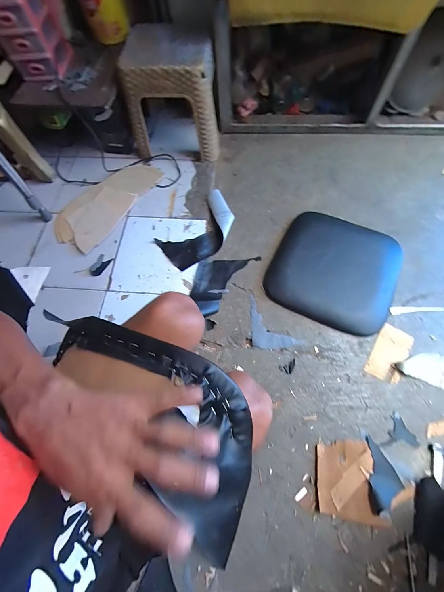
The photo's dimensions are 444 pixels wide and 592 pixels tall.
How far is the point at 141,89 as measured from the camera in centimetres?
75.2

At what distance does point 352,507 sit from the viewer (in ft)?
1.78

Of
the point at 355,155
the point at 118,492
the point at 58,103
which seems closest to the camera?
the point at 118,492

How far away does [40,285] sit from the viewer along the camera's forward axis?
0.80 metres

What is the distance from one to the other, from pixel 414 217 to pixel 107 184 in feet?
3.69

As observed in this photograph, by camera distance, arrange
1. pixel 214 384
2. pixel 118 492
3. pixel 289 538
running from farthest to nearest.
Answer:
1. pixel 289 538
2. pixel 214 384
3. pixel 118 492

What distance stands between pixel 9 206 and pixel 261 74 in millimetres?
1152

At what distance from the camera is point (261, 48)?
89.5 centimetres

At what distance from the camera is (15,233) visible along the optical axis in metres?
0.86

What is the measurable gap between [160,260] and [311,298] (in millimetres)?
497

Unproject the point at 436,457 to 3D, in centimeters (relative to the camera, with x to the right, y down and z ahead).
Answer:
(49.8, 37.5, 56.7)

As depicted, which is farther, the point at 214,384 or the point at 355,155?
the point at 355,155

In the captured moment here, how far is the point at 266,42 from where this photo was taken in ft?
2.86

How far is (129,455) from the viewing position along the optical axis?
0.709ft

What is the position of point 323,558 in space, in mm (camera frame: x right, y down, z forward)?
(217, 560, 520)

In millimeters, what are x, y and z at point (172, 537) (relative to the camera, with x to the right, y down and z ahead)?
(-39, 191, 193)

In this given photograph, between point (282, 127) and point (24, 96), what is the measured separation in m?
0.92

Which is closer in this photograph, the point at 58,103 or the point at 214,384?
the point at 214,384

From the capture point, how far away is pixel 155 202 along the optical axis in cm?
88.9

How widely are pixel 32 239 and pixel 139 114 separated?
57.2cm

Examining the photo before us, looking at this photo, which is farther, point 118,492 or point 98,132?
point 98,132

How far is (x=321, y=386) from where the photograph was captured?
65.2 centimetres

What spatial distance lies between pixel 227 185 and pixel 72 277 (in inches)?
25.30
